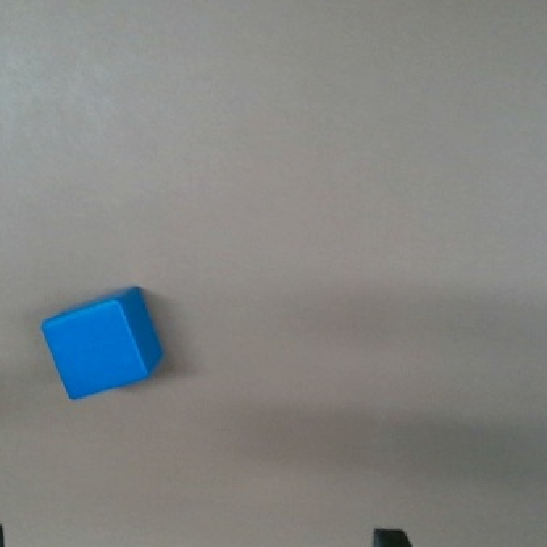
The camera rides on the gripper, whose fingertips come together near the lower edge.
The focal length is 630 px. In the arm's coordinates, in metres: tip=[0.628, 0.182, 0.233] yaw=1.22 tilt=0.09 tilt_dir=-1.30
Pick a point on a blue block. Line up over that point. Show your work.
Blue block: at (105, 346)
Spot straight below the gripper: (243, 347)
Error right in the image ≈ -0.076 m
Error up in the image ≈ 0.012 m
Image right, in the arm's axes = (cos(yaw), sin(yaw)) = (cos(1.22), sin(1.22)) = (0.344, 0.939)
Image up, in the arm's axes = (-sin(yaw), cos(yaw)) = (-0.939, 0.344)
Move = error right × image right + error up × image up = -0.076 × (0.344, 0.939) + 0.012 × (-0.939, 0.344) = (-0.037, -0.067) m
Target = tip + move = (0.628, 0.182) + (-0.037, -0.067) = (0.591, 0.115) m
Distance to move = √((-0.037)² + (-0.067)²) = 0.077 m
Lined up before the move (within 0.02 m)? 0.077 ≥ 0.02, so no
